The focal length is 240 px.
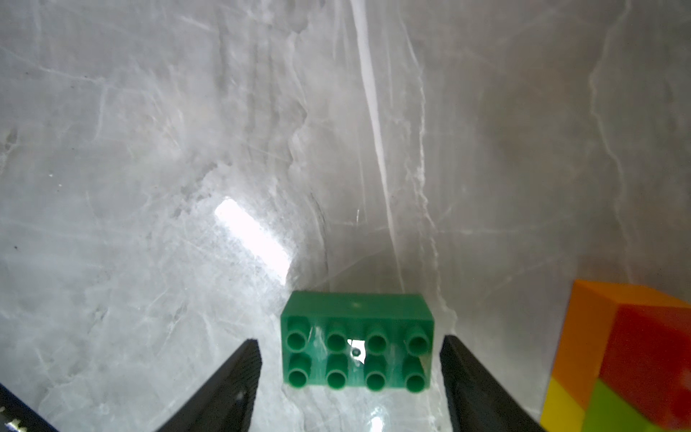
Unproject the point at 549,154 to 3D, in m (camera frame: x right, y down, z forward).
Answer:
(0.088, -0.024, 0.104)

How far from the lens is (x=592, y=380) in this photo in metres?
0.102

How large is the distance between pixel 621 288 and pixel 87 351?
0.263 meters

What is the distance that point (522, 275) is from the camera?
113mm

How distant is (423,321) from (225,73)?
127 mm

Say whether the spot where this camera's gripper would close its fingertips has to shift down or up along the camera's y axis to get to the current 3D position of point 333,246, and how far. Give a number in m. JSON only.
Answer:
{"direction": "up", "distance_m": 0.037}

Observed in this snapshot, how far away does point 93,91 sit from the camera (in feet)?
0.348

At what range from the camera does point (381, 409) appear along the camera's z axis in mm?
129

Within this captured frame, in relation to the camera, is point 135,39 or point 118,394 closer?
point 135,39

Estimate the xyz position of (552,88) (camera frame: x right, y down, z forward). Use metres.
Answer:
(0.086, -0.048, 0.099)

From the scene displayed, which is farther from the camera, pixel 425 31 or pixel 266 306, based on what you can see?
pixel 266 306

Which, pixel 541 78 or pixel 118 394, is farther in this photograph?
pixel 118 394

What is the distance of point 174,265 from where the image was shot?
4.69 inches

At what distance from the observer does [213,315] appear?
12.3 cm

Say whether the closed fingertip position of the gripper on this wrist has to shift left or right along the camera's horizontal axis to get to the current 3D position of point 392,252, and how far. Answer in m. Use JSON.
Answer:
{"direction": "right", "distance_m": 0.022}

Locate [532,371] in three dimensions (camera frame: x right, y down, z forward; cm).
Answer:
(9.5, 7.4, 12.2)

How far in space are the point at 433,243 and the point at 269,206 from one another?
78 millimetres

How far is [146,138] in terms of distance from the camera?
0.109 metres

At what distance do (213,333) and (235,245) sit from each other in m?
0.047

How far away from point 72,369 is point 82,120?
124 mm

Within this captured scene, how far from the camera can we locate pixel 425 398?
0.417ft

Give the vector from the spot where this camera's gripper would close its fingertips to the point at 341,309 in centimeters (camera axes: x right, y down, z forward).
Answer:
(-0.2, -1.3, 0.9)

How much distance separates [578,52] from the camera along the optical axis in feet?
0.316

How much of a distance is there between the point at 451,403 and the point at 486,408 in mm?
29

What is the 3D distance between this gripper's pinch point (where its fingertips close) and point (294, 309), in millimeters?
27
